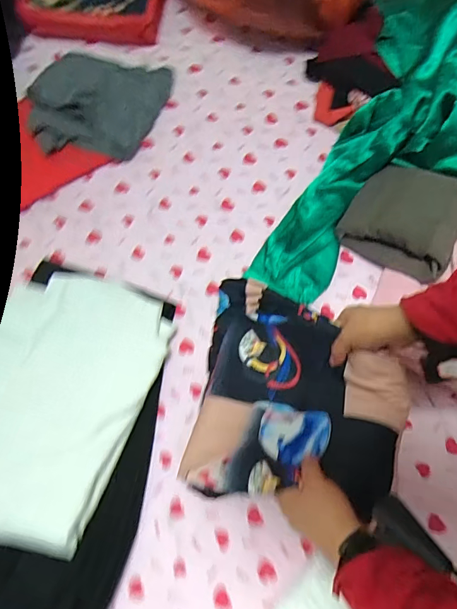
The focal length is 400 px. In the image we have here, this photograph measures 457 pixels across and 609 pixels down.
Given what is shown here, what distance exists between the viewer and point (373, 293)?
615 mm

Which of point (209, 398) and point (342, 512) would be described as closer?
point (342, 512)

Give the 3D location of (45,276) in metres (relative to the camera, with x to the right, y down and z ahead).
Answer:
(-0.282, -0.043, 0.622)

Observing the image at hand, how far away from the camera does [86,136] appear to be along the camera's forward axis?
669 millimetres

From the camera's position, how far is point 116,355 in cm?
56.0

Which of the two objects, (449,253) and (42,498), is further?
(449,253)

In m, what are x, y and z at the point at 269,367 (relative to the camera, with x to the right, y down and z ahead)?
(0.056, 0.087, 0.549)

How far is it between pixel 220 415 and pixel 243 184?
0.387 m

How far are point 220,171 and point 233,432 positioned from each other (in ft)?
1.405

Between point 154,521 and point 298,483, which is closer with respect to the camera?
point 298,483

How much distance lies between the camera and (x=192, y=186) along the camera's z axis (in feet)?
2.221

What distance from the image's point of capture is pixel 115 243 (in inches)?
25.29

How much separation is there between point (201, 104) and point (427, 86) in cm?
37.3

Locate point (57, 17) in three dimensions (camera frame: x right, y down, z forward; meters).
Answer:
(-0.324, -0.543, 0.761)

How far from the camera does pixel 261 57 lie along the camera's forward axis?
766 mm

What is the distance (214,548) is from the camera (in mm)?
509

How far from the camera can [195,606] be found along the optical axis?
48.4 centimetres

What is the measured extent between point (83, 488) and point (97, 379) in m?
0.136

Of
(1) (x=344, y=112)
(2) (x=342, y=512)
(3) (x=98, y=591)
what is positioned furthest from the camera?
(1) (x=344, y=112)

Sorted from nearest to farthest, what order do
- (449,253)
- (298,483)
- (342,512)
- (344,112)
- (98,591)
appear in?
(342,512), (298,483), (98,591), (449,253), (344,112)

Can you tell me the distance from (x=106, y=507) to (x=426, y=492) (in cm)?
40.6

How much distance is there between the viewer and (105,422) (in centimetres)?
52.8

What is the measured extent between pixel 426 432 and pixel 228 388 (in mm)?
272
